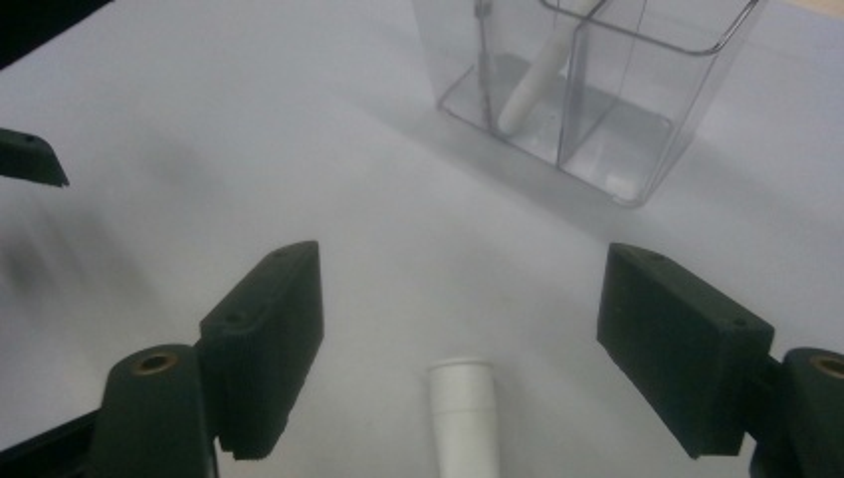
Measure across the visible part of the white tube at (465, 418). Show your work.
True size ≈ 2.1 cm
Edges: (435, 422), (494, 416)
Apparent size = sqrt((494 - 435)^2 + (422 - 416)^2) = 59 px
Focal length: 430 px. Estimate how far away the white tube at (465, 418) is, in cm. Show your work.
Depth = focal length * true size / apparent size = 430 * 2.1 / 59 = 15.3 cm
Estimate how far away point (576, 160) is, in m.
0.20
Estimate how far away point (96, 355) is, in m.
0.22
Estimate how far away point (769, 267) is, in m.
0.18
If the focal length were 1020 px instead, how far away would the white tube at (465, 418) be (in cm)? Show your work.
Depth = focal length * true size / apparent size = 1020 * 2.1 / 59 = 36.3 cm
